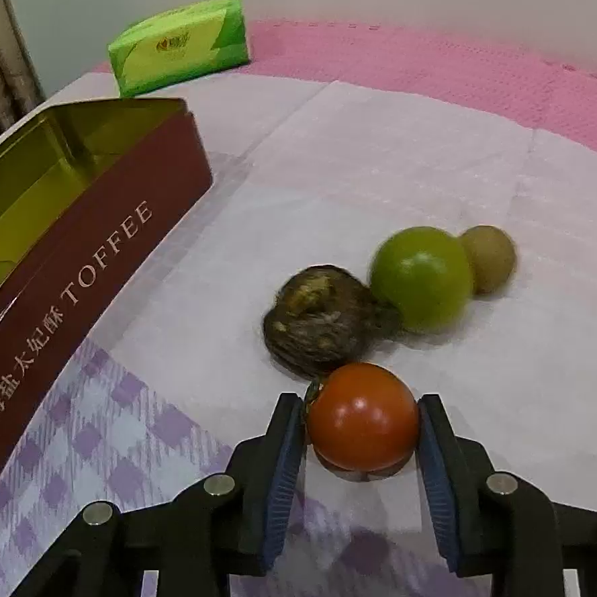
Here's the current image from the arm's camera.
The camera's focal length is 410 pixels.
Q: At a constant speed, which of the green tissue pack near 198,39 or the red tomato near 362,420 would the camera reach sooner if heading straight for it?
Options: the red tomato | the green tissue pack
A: the red tomato
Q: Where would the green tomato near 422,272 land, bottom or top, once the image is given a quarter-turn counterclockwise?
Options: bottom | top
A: top
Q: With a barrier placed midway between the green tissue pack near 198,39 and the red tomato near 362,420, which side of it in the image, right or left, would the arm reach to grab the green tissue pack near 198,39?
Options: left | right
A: left
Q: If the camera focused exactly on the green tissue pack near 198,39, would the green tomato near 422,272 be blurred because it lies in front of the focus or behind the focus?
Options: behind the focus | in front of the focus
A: in front of the focus
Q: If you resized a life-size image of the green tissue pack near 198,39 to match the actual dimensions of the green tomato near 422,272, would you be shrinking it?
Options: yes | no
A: yes
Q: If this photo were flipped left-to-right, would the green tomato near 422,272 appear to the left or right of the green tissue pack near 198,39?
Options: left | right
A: left
